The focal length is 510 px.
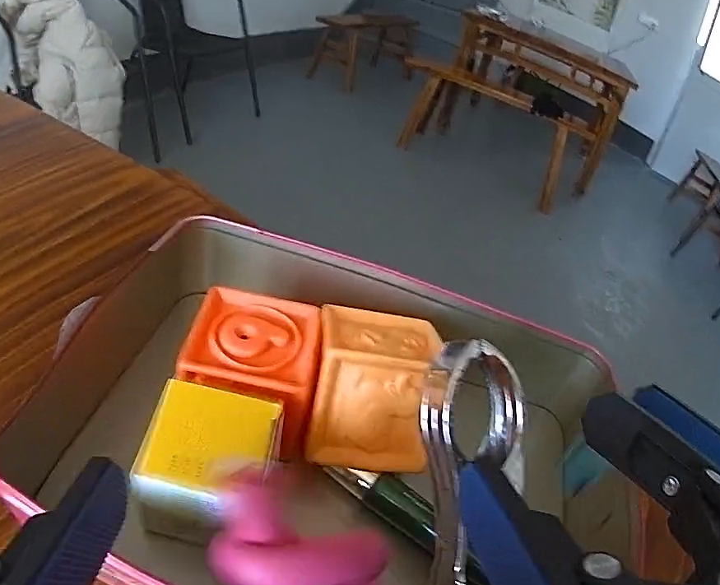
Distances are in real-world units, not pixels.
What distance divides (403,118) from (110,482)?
2926 millimetres

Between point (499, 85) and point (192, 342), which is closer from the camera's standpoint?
point (192, 342)

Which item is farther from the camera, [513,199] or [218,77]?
[218,77]

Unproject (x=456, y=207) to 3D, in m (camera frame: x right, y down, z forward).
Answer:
(0.416, -0.362, 2.130)

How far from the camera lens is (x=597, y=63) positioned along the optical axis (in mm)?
2266

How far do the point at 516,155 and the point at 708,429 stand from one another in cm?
296.3

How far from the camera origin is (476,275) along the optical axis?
1774mm

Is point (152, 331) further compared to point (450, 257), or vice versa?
point (450, 257)

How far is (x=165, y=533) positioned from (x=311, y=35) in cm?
364.3

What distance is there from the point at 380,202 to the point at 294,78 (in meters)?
1.504

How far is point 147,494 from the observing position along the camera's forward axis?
15.2 centimetres

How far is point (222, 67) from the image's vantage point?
9.002ft

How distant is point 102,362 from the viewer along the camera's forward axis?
0.693ft

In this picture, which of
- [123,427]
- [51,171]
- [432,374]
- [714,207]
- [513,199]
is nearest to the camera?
[432,374]

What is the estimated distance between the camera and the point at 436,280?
1702 millimetres

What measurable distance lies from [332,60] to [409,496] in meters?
3.543

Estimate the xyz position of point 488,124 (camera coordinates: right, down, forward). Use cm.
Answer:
(86.4, -110.1, 314.9)

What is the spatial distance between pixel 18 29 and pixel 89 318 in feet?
5.902

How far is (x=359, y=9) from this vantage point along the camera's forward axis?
3.652 meters

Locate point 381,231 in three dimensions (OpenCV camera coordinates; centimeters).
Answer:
(7.9, -21.9, 183.1)

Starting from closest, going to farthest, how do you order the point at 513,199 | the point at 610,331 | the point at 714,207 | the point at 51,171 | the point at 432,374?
the point at 432,374 < the point at 51,171 < the point at 610,331 < the point at 513,199 < the point at 714,207

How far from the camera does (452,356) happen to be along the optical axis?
185 mm

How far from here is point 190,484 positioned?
150 mm
